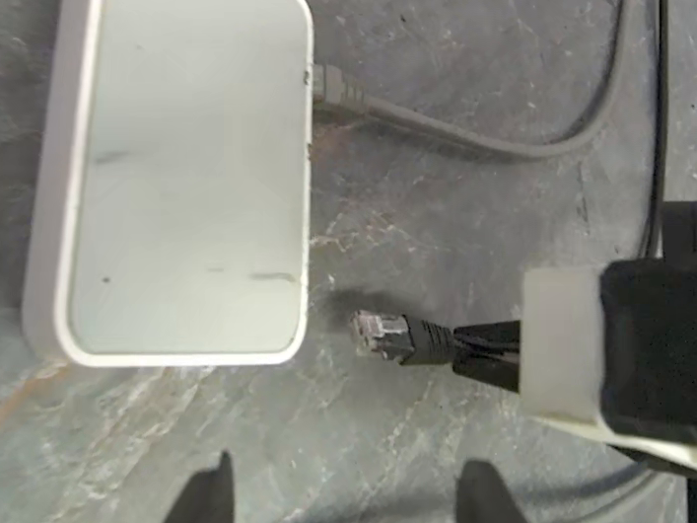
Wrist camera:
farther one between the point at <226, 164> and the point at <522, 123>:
the point at <522, 123>
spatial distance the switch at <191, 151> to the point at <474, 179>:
0.15 meters
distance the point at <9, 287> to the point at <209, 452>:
0.07 meters
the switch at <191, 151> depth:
0.17 meters
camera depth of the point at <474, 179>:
0.29 meters
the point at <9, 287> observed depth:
0.16 meters
